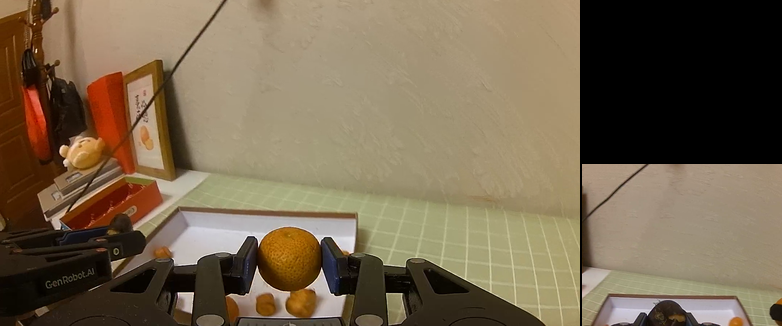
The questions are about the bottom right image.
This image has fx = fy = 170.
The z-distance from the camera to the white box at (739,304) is 15.1 inches.
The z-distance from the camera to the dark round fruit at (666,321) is 5.1 inches.
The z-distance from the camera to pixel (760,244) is 20.2 inches.
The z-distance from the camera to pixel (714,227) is 20.9 inches.
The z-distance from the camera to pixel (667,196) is 20.9 inches.
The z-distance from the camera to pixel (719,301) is 16.1 inches.
